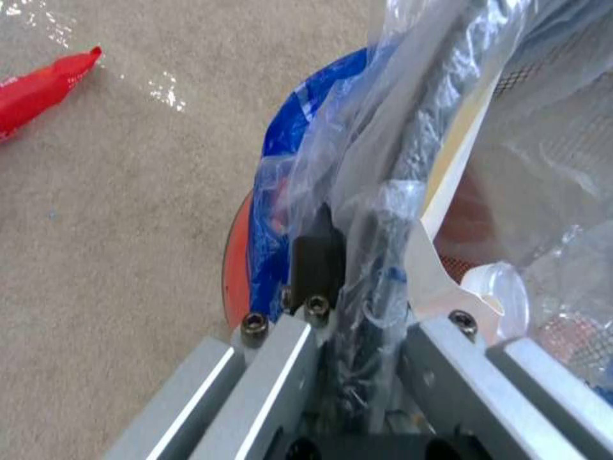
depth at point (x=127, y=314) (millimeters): 369
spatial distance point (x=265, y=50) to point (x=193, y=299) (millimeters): 355
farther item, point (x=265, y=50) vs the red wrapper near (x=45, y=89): point (x=265, y=50)
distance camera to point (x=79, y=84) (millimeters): 408
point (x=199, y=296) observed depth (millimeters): 408
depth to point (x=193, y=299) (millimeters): 404
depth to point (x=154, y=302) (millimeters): 384
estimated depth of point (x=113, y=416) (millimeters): 343
